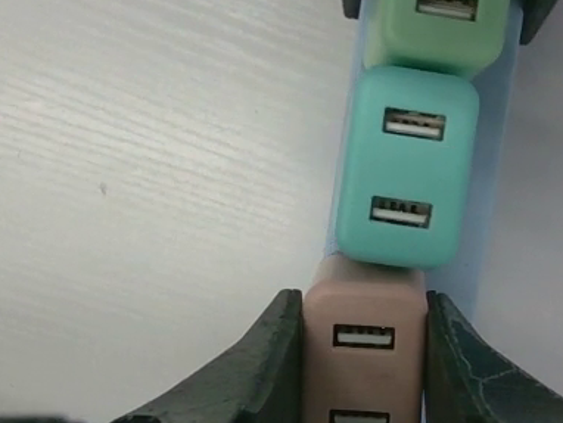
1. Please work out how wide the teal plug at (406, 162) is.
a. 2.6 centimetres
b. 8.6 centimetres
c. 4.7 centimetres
a. 2.6 centimetres
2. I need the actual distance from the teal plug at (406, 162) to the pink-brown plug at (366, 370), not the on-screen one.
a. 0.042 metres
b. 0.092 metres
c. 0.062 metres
a. 0.042 metres
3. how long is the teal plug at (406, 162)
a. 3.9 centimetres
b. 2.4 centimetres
a. 3.9 centimetres
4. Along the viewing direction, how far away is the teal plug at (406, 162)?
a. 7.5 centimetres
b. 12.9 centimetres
b. 12.9 centimetres
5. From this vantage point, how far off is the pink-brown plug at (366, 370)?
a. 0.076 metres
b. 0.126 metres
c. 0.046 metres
b. 0.126 metres
